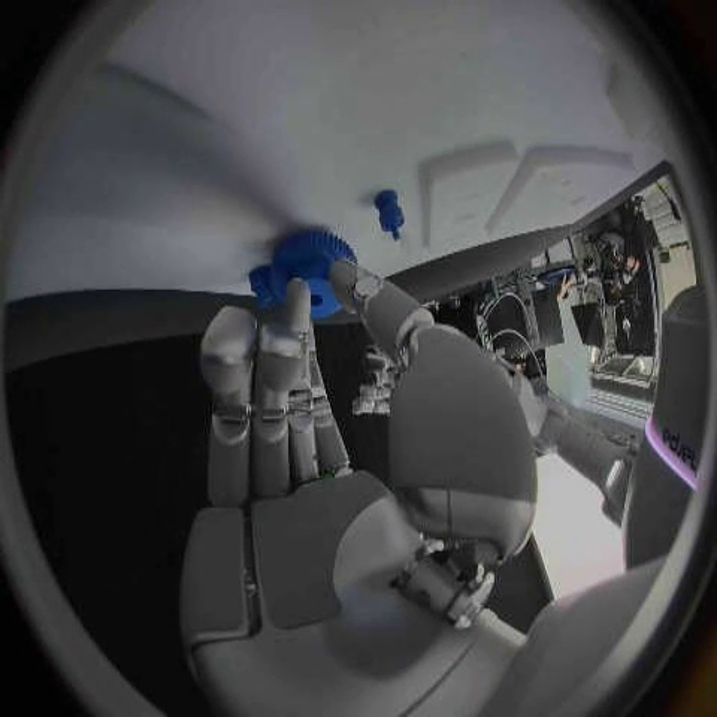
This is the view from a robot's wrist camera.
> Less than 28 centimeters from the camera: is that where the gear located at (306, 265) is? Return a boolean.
true
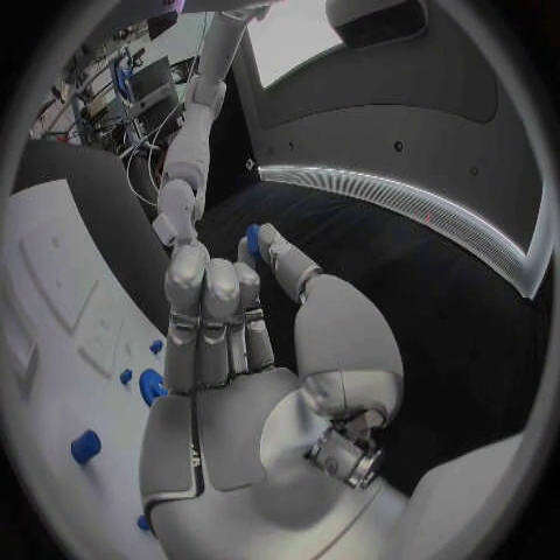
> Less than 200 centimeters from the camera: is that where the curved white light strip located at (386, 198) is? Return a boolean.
true
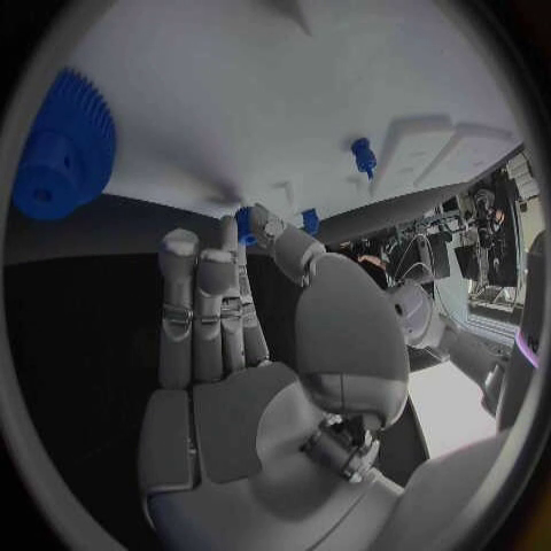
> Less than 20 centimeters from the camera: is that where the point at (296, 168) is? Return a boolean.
true
